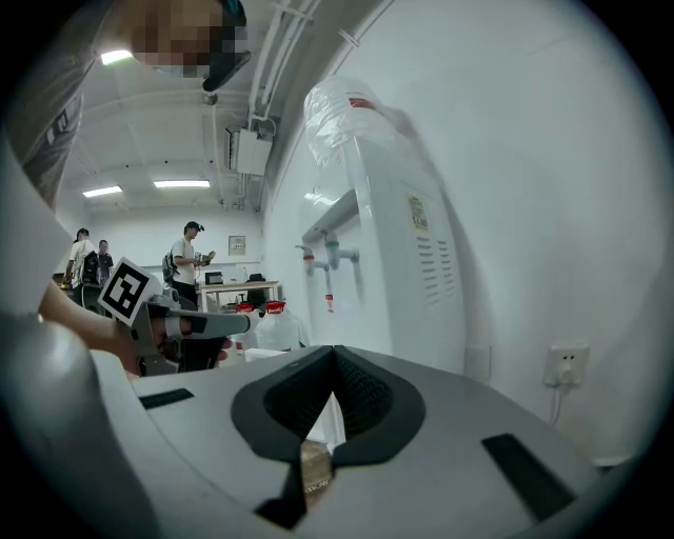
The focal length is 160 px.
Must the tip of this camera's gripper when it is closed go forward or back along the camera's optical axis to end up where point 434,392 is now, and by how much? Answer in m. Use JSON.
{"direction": "back", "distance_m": 0.059}

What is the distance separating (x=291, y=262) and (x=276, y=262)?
868 mm

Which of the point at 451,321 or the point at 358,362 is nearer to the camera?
the point at 358,362

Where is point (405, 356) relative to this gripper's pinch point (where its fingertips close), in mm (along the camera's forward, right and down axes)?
(82, 99, 70)

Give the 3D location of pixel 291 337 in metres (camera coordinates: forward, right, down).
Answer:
(0.960, -0.303, 0.467)

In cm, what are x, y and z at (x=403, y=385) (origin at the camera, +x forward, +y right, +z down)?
(5.5, 2.8, 5.1)

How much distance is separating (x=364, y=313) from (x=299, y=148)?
178.8cm

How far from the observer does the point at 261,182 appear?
130.56 inches

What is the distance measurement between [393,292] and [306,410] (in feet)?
0.522

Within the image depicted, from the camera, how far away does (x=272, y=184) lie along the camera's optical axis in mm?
2750

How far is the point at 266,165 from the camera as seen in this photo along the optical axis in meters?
2.696

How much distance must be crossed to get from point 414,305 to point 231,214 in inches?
197.63

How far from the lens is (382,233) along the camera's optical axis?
20.2cm

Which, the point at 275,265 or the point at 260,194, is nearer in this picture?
the point at 275,265

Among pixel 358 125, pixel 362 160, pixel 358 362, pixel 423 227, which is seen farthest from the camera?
pixel 358 125

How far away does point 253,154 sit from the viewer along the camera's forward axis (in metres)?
2.152

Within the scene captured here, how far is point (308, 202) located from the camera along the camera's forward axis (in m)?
0.372

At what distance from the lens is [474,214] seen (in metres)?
0.293

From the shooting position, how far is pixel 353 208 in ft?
0.883

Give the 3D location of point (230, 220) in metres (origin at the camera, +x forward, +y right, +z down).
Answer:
(3.839, -2.996, -1.262)

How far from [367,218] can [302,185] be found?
1.313 m

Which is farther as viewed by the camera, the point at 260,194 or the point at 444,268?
the point at 260,194

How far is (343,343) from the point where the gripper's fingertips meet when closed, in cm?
24.1

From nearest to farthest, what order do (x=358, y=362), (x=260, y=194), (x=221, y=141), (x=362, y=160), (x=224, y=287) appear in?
(x=358, y=362) < (x=362, y=160) < (x=224, y=287) < (x=221, y=141) < (x=260, y=194)

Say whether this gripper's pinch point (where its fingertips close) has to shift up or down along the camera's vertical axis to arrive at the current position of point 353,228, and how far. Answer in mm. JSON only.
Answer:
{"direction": "up", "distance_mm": 120}

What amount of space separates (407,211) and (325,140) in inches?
12.49

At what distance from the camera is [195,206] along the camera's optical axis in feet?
10.960
